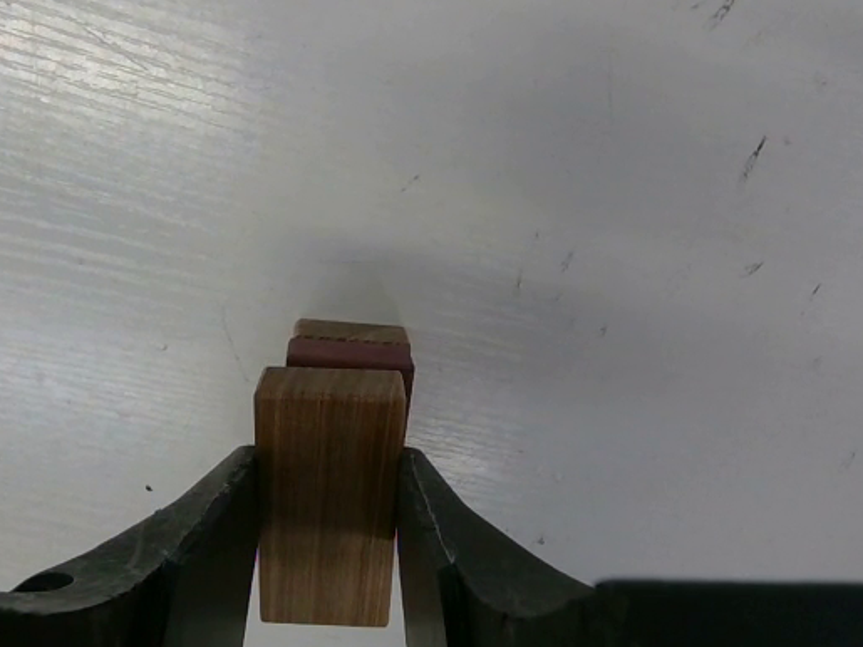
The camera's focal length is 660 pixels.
distance camera the brown block located at [329, 424]
Tell me briefly. -> About 137 mm from the camera.
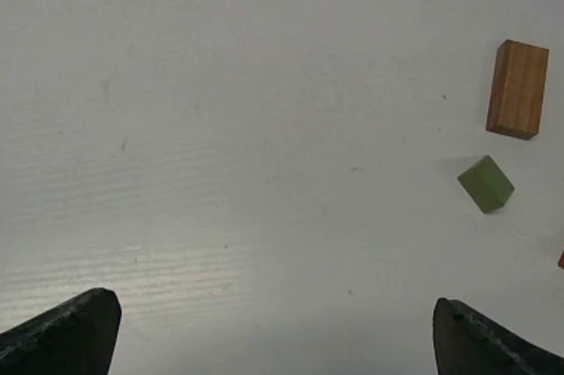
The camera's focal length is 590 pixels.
distance camera the olive-green block located at [484, 181]
Tell me briefly. -> About 365 mm from the camera.
